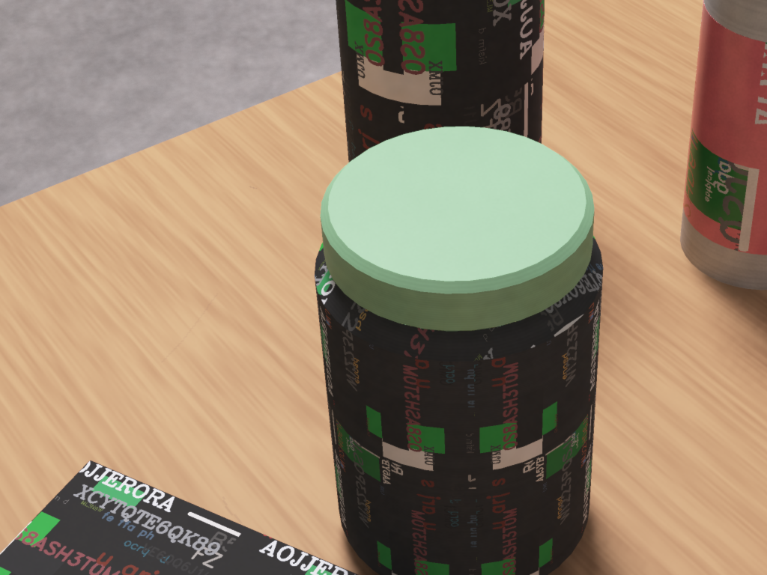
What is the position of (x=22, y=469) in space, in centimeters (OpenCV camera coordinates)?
(-10.9, 5.5, 45.0)

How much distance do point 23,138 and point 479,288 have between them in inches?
72.69

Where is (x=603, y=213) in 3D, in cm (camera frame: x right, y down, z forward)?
(7.8, -2.6, 53.2)

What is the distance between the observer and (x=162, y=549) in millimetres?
411

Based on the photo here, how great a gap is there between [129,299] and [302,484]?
10.8cm

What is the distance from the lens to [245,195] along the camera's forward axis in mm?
551

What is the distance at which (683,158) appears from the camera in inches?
21.87

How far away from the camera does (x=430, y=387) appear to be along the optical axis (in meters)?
0.35

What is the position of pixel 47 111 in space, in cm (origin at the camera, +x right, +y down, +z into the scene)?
(-48.2, -25.3, 214.2)

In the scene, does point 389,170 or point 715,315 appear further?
point 715,315

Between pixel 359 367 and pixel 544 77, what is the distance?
27.7 cm

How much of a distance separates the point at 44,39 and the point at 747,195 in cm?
196.5

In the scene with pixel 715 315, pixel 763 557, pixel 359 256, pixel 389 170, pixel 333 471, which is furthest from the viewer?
pixel 715 315

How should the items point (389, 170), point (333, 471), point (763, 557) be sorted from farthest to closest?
point (333, 471) → point (763, 557) → point (389, 170)

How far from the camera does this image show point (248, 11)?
2.33m

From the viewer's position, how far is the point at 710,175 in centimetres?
48.0

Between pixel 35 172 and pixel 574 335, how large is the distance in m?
1.76

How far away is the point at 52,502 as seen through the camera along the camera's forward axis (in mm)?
426

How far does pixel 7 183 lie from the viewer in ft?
6.59

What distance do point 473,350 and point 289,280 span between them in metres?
0.18

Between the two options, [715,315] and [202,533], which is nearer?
[202,533]

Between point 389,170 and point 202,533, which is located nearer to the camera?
point 389,170

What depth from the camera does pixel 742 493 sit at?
42.8 cm
